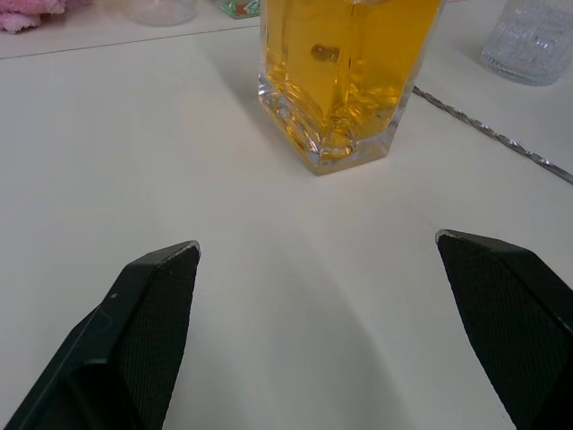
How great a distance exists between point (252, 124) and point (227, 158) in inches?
1.44

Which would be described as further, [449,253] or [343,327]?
[343,327]

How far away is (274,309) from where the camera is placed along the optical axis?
14.5 centimetres

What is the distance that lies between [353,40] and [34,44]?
26.7cm

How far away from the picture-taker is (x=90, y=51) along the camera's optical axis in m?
0.28

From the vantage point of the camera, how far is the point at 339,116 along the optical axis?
179mm

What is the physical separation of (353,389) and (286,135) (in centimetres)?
14.7

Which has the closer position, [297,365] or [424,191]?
[297,365]

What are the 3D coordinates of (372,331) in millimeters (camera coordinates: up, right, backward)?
(-47, 35, -141)

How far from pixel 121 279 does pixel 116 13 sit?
1.105ft

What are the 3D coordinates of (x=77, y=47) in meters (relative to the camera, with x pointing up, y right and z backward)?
(0.134, -0.167, -0.280)

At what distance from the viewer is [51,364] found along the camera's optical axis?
0.191 feet

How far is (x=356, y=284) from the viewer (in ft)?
0.51

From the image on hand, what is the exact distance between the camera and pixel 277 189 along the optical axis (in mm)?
193

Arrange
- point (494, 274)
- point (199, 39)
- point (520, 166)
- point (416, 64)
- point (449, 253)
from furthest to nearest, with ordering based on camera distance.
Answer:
point (199, 39), point (520, 166), point (416, 64), point (449, 253), point (494, 274)

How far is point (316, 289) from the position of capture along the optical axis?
153 mm

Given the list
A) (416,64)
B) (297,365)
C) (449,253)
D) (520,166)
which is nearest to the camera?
(449,253)

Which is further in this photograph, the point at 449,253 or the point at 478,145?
the point at 478,145

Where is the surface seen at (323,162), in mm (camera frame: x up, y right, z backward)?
(29, 21, -198)

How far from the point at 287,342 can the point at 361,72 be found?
12.4 centimetres

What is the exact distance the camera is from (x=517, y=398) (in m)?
0.07

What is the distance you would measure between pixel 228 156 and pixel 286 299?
9.8 cm

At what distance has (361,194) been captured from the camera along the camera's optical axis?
7.71 inches
